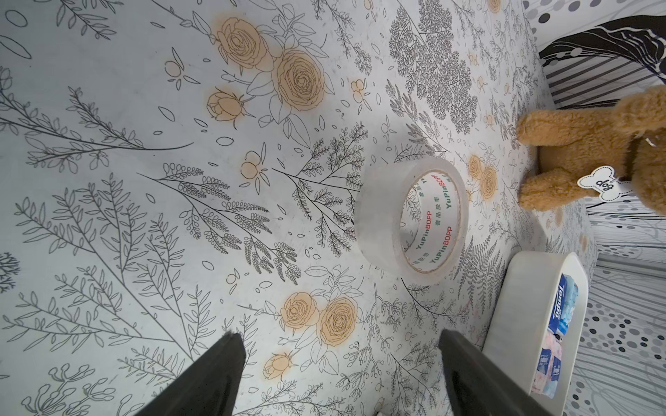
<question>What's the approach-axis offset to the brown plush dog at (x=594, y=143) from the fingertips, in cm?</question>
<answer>24.2</answer>
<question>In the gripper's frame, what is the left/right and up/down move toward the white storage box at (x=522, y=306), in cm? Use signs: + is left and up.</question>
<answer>-25.2, -16.7</answer>
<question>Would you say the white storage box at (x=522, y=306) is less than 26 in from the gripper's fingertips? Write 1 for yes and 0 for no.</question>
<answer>1</answer>
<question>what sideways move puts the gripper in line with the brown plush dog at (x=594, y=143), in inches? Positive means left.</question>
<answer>-13.0</answer>
